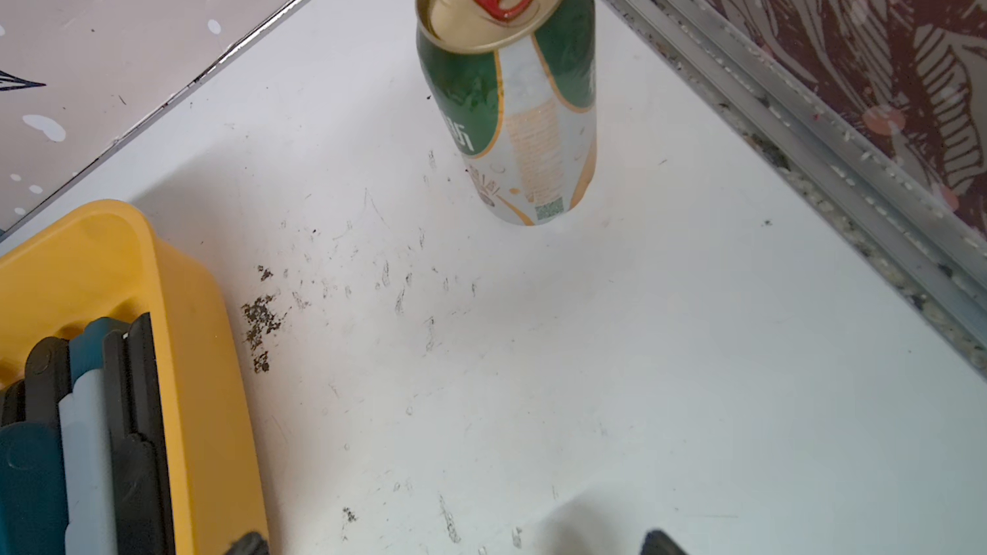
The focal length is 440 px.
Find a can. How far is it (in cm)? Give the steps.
Location: (503, 2)
Edges: (423, 70), (593, 69)
Apparent size = √((593 − 423)² + (70 − 69)²) = 170 px
Actual size ≈ 6.1 cm
Depth = focal length × actual size / apparent size = 440 × 6.1 / 170 = 15.8 cm
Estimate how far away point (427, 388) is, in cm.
23.7
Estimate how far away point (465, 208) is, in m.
0.261
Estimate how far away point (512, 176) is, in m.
0.193
